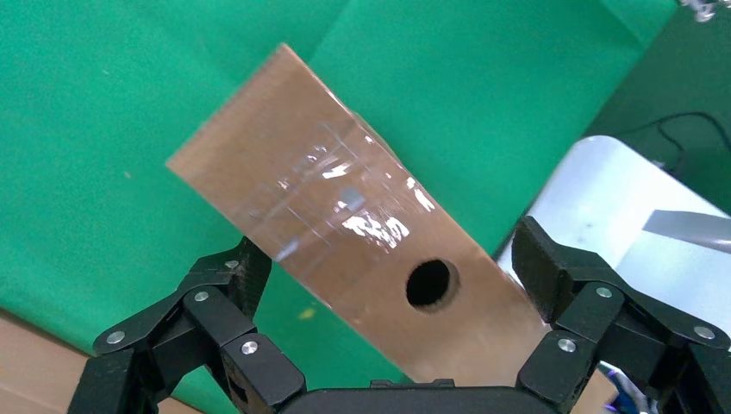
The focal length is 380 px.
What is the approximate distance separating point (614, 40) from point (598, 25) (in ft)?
0.08

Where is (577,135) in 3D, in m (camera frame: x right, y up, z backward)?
(0.231, 0.083, -0.408)

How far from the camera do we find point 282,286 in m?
0.39

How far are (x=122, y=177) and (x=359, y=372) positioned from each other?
31.7cm

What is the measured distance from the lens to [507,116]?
1.274 feet

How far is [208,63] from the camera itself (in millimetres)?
329

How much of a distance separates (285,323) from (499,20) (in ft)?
1.24

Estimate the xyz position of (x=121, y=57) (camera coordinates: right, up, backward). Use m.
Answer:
(-0.208, 0.131, -0.316)

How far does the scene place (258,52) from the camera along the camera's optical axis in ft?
1.10

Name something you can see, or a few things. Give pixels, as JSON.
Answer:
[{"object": "box", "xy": [344, 224]}]

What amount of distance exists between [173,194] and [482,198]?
0.31 m

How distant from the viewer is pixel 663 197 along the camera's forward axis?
462 millimetres

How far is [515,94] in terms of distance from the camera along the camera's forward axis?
1.263 feet

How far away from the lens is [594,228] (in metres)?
0.44

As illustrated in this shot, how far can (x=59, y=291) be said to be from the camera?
1.129 ft
